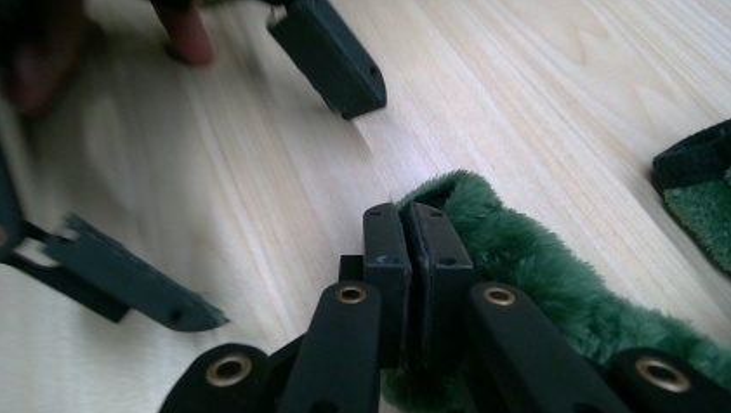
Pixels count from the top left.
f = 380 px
From the camera's point of view, is the point at (115, 261) or the point at (653, 157) farther away?
The point at (653, 157)
Estimate, in the real 3D scene, the distance from the point at (99, 75) to the point at (184, 153). No need to be exact.
~6 centimeters
Distance between the point at (115, 261) and the point at (323, 66) please
No need to be exact.
~8 centimeters
Give the depth of the point at (417, 387) relative to the camera. No need to be exact.
~8 centimeters
